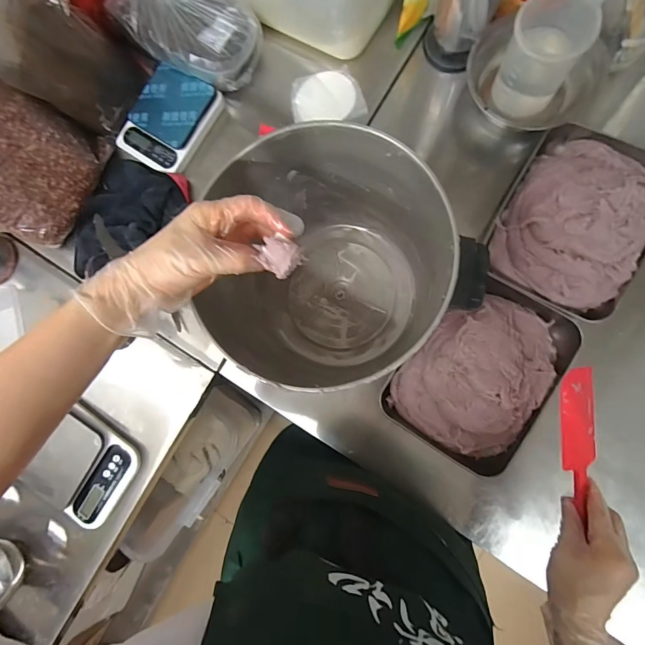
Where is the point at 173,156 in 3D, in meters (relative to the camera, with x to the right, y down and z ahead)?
(-0.259, -0.288, 0.664)

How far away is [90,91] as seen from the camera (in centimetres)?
63.7

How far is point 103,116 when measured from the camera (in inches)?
25.73

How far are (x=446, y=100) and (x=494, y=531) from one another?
0.75 meters

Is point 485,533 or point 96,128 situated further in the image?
point 96,128

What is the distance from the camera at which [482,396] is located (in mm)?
509

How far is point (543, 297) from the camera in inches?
21.49

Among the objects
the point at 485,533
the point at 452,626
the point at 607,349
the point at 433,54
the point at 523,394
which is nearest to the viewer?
the point at 452,626

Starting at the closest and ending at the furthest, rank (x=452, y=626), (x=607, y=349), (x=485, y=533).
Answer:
(x=452, y=626) → (x=485, y=533) → (x=607, y=349)

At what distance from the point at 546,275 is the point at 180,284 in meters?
0.48

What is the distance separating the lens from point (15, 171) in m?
0.58

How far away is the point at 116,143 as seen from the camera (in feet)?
2.25

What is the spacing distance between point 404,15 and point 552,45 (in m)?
0.22

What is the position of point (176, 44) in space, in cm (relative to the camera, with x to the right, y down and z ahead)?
(-23.1, -43.9, 60.6)

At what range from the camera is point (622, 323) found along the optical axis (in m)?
0.83

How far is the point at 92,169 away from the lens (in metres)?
0.64

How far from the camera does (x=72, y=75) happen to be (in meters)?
0.61

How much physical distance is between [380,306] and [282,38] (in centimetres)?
47.9

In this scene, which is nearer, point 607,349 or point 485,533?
point 485,533

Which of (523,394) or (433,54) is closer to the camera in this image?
(523,394)

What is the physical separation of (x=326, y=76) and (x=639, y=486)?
0.78 m

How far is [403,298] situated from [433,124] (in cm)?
41.4

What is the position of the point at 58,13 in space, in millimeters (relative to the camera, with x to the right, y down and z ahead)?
(-374, -438, 543)
